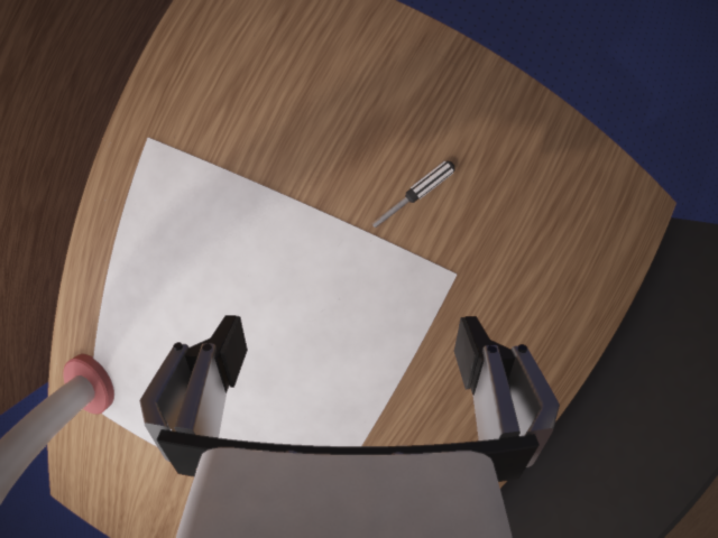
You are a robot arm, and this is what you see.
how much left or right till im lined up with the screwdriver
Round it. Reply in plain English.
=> 6 centimetres to the right to line up with the screwdriver.
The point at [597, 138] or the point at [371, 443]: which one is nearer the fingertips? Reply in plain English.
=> The point at [371, 443] is the nearer one.
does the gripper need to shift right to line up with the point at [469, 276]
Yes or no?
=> yes
